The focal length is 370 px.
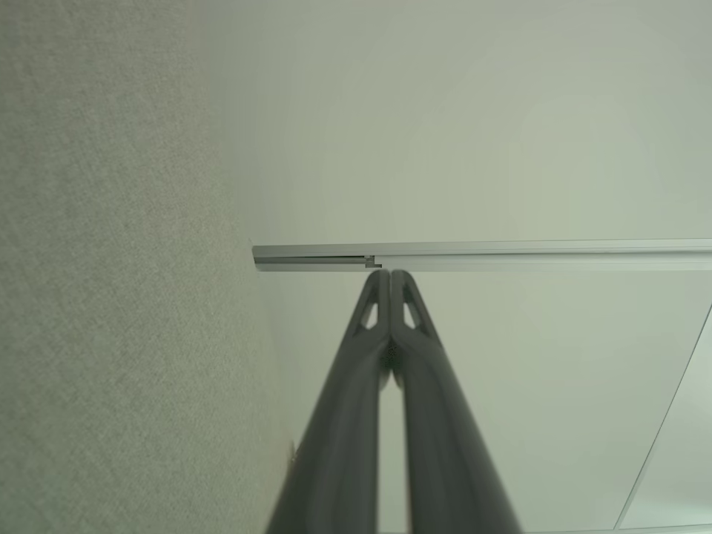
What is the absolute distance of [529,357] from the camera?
33.34 inches

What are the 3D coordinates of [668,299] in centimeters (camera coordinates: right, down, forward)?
(70.4, 7.5, 73.1)

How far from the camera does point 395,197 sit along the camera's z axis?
0.696 meters

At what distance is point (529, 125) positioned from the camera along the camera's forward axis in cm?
60.4

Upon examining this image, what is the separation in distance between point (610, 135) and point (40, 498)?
2.659ft

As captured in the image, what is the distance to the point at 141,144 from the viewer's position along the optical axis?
24.4cm

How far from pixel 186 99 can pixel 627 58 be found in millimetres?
666

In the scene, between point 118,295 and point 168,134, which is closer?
point 118,295

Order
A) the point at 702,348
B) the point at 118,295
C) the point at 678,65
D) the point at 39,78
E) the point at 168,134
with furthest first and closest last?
the point at 702,348, the point at 678,65, the point at 168,134, the point at 118,295, the point at 39,78

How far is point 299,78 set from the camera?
2.020ft

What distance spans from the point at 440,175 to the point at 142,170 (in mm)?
527

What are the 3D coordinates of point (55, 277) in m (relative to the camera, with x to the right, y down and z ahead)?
(-0.141, 0.005, 0.184)

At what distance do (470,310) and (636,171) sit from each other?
43.0 centimetres

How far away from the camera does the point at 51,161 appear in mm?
182

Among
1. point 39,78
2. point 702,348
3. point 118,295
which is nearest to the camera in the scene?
point 39,78

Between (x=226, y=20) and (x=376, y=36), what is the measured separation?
24.1cm

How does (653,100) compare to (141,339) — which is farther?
(653,100)

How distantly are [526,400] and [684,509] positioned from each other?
0.688 metres

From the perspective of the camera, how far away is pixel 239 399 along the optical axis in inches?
14.91

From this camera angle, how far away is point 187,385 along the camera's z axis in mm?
288

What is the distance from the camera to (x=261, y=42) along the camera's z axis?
23.44 inches

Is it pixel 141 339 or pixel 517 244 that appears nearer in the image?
pixel 141 339

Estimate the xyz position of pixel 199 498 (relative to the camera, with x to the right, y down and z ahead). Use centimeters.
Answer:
(-12.1, 18.2, 30.0)
